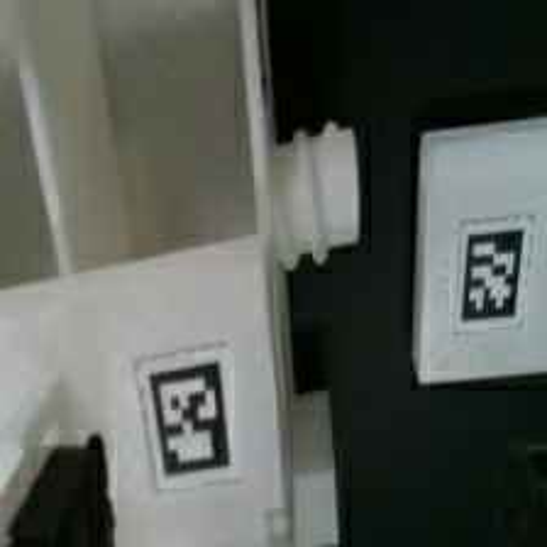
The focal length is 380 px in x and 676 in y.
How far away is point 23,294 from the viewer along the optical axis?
0.360 feet

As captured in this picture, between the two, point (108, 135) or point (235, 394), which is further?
point (108, 135)

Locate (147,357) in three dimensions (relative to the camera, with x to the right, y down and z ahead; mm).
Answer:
(-36, 14, 107)

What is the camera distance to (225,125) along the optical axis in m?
0.145

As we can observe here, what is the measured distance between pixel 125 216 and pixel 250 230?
50 millimetres

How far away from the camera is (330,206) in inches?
4.46

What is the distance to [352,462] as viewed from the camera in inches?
7.01

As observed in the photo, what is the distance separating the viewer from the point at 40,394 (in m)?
0.106

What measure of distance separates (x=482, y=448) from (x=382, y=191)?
84 millimetres

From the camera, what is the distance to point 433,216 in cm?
13.9

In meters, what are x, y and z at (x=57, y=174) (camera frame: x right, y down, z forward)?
(-0.064, -0.016, 0.113)

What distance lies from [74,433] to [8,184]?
0.078m

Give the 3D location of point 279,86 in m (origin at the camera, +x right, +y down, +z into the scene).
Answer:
(0.001, -0.038, 0.142)

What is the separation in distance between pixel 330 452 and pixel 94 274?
0.300 ft

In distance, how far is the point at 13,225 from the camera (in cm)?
15.8

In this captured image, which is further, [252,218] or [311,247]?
[252,218]

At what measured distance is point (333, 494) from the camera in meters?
0.146

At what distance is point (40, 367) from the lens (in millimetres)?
109

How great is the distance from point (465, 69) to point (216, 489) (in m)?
0.118

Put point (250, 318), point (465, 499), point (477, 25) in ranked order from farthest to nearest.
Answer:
point (465, 499) → point (477, 25) → point (250, 318)

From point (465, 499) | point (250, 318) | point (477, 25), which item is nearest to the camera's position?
point (250, 318)

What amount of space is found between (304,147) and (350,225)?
0.019m

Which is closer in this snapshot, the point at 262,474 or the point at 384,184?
the point at 262,474
